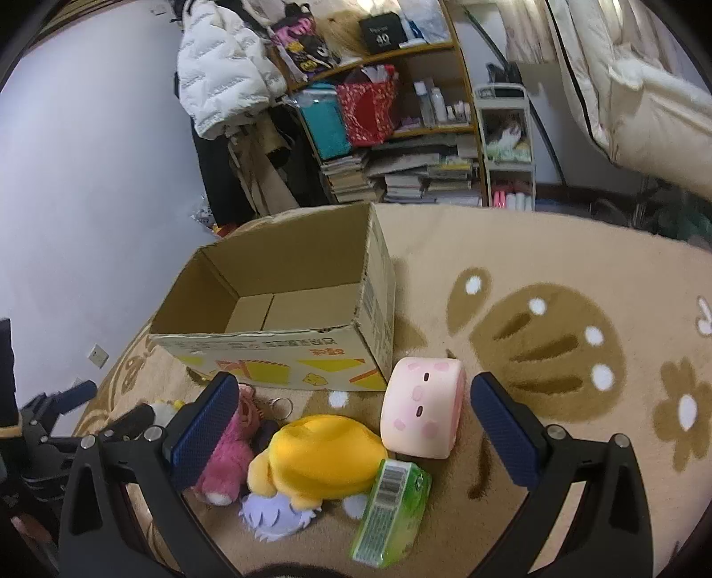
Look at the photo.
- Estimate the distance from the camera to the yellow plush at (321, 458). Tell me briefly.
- Maybe 15.6 cm.
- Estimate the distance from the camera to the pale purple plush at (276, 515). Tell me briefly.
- Maybe 14.7 cm.
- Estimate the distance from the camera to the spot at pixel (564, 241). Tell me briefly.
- Maybe 29.5 cm.
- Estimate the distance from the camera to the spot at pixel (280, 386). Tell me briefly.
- Maybe 26.9 cm.
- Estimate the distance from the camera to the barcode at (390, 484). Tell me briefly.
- Maybe 14.1 cm.
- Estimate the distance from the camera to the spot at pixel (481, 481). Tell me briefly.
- Maybe 15.8 cm.
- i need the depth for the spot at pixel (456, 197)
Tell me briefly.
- The spot at pixel (456, 197) sits about 102.0 cm away.
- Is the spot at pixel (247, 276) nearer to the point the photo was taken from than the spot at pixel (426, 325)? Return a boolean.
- false
